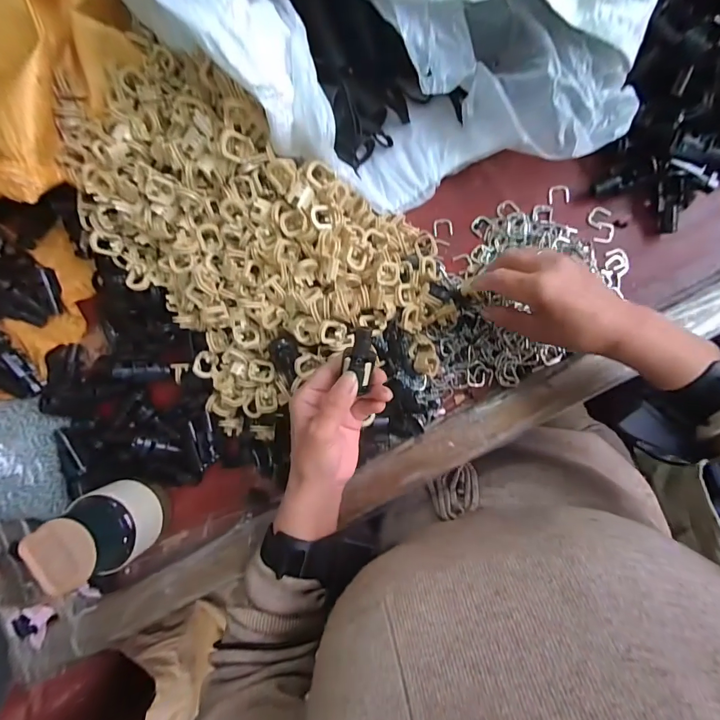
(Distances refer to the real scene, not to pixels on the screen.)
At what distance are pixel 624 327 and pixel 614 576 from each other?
169 mm

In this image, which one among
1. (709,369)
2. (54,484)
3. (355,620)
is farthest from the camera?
(54,484)

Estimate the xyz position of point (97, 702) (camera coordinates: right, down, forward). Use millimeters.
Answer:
(-529, 691, 767)

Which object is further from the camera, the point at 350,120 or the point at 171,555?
the point at 171,555

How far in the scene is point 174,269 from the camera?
368 mm

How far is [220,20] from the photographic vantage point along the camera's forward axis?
267 millimetres

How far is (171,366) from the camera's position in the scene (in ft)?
1.361

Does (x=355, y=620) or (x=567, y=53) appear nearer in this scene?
(x=355, y=620)

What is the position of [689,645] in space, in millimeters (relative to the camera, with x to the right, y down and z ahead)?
(146, 127, 169)

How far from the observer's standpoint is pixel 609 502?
1.213 feet

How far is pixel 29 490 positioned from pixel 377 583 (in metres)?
0.375

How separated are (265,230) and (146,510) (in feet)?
0.989

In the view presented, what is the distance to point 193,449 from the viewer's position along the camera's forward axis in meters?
0.399

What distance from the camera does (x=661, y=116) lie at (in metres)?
0.342

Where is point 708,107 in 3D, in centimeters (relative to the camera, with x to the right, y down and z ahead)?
(30.3, -21.9, 33.1)

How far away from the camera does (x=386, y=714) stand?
7.28 inches

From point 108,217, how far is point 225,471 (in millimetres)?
285

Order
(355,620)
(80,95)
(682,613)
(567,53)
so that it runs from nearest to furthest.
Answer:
(682,613) → (355,620) → (567,53) → (80,95)

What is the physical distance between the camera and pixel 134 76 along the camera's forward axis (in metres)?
0.351

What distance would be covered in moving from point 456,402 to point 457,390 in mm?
13

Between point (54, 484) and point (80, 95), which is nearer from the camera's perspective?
point (80, 95)

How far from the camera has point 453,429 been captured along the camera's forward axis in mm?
379

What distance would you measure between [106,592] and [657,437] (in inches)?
22.05
